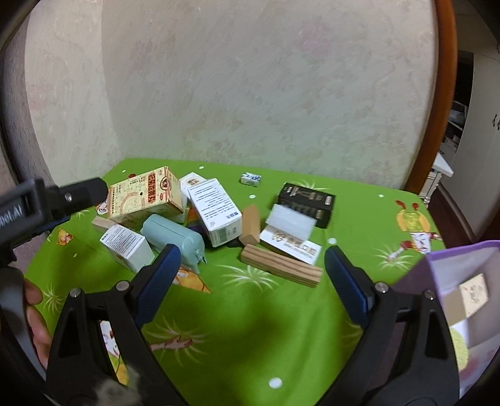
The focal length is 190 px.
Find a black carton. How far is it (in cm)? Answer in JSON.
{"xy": [316, 205], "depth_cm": 25.8}
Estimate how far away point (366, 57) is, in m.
0.23
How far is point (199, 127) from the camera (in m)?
0.38
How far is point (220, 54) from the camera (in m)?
0.28
